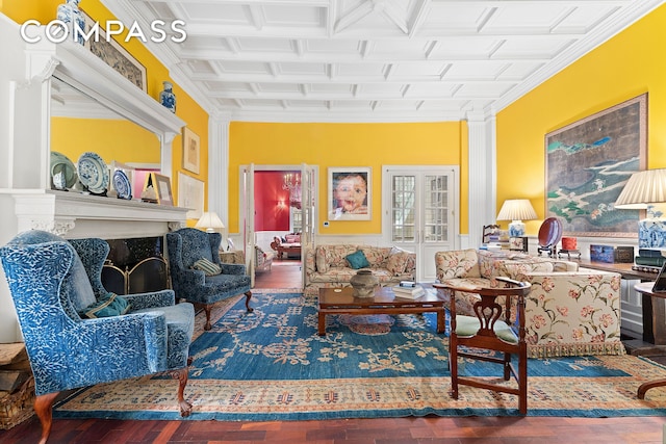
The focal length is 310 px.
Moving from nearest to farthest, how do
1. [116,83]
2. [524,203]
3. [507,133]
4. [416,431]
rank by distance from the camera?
[416,431] → [116,83] → [524,203] → [507,133]

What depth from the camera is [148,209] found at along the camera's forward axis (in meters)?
3.53

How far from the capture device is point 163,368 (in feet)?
6.44

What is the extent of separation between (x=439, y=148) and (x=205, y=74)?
15.7 ft

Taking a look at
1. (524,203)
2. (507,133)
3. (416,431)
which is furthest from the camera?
(507,133)

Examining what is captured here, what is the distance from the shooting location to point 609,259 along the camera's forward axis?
3453 mm

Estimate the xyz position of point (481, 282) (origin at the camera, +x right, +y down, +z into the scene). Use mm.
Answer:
(1915, 780, 4035)

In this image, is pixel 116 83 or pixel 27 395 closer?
pixel 27 395

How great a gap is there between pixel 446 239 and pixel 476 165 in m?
1.69

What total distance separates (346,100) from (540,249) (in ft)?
13.8

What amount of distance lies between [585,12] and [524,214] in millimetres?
2679

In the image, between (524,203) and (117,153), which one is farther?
(524,203)

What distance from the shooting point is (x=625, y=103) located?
358 cm

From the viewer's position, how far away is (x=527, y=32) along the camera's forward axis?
3953mm

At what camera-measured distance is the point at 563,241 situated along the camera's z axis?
400cm

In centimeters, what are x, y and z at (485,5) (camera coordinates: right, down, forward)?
(168, -239, 344)

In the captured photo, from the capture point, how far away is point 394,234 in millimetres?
6855

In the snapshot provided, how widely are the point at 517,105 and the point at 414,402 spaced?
18.6ft

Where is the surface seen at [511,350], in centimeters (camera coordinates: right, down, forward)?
(118, 86, 207)

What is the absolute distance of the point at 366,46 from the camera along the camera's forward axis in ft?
14.1

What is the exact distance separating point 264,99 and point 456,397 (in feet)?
18.7

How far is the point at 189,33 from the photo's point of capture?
12.4ft

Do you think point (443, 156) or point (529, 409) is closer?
point (529, 409)
